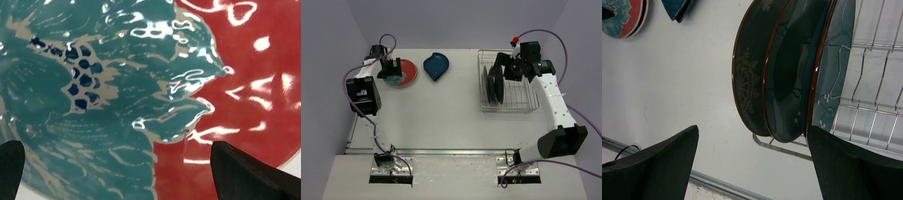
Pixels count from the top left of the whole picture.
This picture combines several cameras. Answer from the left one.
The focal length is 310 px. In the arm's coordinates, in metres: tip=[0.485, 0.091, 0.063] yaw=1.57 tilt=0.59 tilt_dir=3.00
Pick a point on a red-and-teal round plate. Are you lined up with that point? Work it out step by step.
Red-and-teal round plate: at (150, 37)
Going straight down, the gripper lands at: (113, 128)
Gap right in the image ≈ 0.020 m
Gap up in the image ≈ 0.050 m
Image right, in the arm's axes = (cos(yaw), sin(yaw)) = (cos(1.57), sin(1.57)) = (0.001, 1.000)
Image up, in the arm's axes = (-sin(yaw), cos(yaw)) = (-1.000, 0.001)
Move = gap right × image right + gap up × image up = 0.020 × (0.001, 1.000) + 0.050 × (-1.000, 0.001) = (-0.050, 0.020) m
Target = tip + move = (0.485, 0.091) + (-0.050, 0.020) = (0.435, 0.111) m
Distance to move = √((-0.050)² + 0.020²) = 0.054 m
Lined up (within 0.02 m)? 0.054 ≥ 0.02, so no
